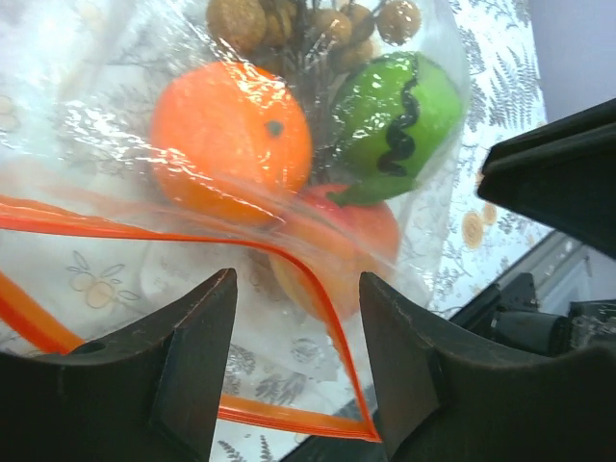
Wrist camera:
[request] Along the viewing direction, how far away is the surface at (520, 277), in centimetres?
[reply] 43.3 centimetres
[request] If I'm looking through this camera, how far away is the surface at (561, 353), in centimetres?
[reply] 32.7 centimetres
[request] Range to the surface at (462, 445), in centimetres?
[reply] 6.3 centimetres
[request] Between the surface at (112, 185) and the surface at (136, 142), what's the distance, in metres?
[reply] 0.025 metres
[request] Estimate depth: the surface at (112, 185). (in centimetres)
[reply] 18.1 centimetres
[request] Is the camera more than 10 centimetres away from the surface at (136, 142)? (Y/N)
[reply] Y
